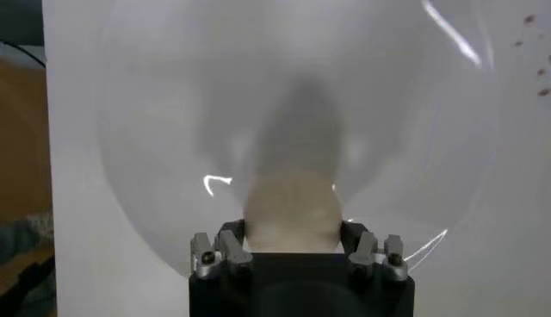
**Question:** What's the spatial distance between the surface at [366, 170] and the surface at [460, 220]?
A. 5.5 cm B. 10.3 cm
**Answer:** B

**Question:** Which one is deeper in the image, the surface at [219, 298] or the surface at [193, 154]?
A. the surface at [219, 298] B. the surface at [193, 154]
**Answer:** B

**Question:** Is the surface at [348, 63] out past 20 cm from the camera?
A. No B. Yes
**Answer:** B

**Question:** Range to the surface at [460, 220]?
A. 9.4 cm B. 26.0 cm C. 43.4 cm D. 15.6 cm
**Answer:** B

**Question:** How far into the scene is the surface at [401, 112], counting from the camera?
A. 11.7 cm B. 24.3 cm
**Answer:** B

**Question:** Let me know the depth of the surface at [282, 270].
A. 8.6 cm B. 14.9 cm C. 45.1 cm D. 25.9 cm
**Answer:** B

